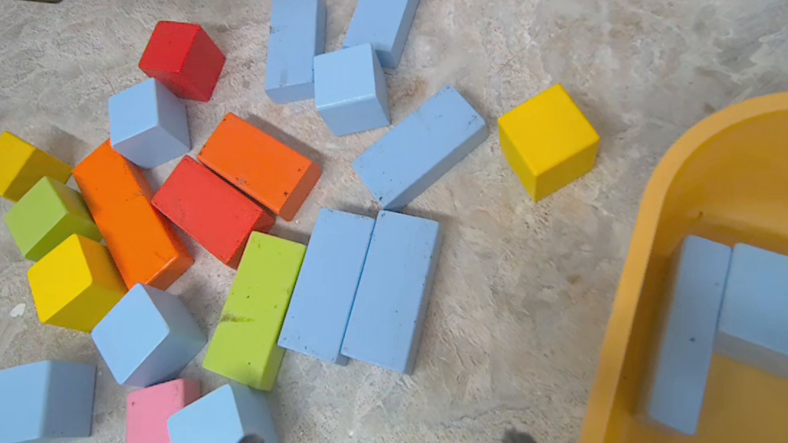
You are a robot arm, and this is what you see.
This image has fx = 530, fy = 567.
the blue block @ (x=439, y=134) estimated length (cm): 6.0
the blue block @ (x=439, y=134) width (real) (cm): 3.1
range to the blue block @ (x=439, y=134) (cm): 24.9
